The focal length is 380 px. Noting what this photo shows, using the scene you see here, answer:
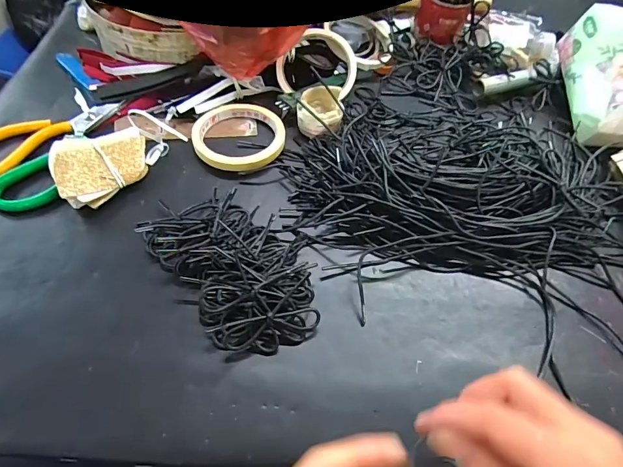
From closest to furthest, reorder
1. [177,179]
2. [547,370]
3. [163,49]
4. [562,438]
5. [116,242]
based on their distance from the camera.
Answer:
1. [562,438]
2. [547,370]
3. [116,242]
4. [177,179]
5. [163,49]

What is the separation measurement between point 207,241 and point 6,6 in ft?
5.284

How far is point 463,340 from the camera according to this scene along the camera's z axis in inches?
12.00

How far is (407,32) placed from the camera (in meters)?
0.513

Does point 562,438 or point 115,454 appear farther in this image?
point 115,454

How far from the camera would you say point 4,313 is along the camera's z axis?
0.288m

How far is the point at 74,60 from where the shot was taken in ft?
1.443

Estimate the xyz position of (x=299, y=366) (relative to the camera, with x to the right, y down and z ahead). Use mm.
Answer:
(-9, 98, 283)

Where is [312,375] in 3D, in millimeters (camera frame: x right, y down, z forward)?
(1, 104, 279)

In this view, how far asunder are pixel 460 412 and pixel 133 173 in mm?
325

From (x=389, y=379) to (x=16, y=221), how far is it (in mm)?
339

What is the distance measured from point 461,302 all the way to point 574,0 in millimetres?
525

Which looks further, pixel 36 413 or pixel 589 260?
pixel 589 260

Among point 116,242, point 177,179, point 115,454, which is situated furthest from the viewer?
point 177,179

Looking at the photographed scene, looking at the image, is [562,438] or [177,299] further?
[177,299]

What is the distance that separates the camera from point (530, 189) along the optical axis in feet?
1.137

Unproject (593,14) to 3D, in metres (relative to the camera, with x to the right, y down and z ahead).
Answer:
(0.323, -0.250, 0.436)

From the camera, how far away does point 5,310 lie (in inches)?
11.40

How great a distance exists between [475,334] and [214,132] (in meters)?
0.316

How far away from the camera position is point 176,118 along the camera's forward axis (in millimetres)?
402

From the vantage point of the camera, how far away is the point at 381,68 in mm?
482

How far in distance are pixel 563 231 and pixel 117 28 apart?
0.493 meters

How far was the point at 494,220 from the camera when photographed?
1.114 ft
